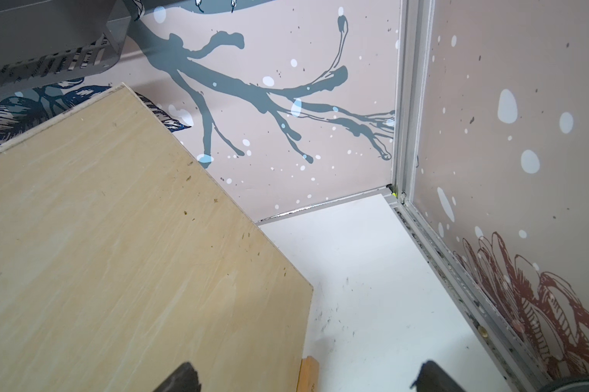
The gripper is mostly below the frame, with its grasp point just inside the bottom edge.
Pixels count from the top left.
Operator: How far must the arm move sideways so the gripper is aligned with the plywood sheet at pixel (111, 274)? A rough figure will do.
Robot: Left by 0.13 m.
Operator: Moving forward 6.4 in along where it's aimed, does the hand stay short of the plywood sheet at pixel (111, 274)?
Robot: No.
